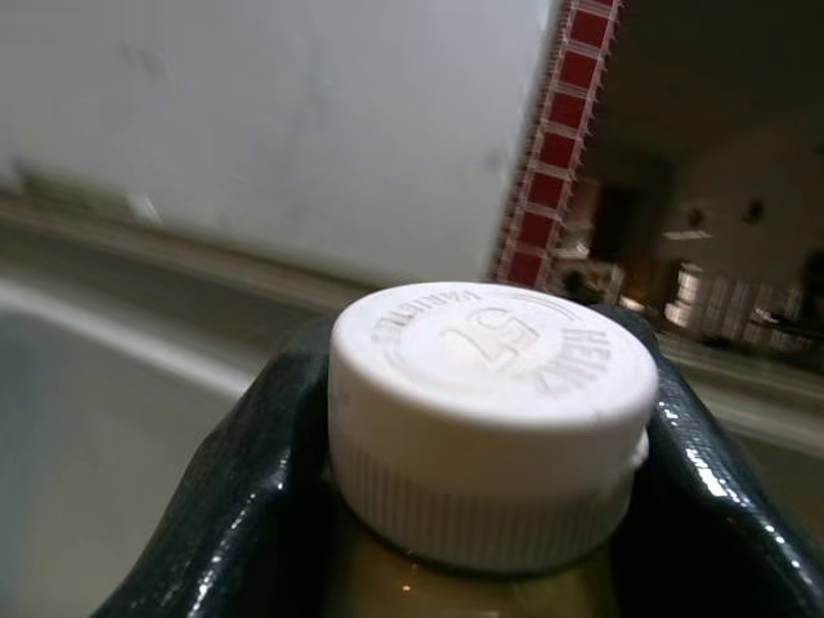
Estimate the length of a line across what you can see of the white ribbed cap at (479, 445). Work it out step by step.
Physical span ~ 3.8 cm
Edge pixels: (459, 562), (507, 286)
Span in pixels = sqrt((507 - 459)**2 + (562 - 286)**2) = 280 px
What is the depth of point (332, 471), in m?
0.064
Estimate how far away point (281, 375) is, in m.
0.069
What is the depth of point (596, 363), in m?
0.062
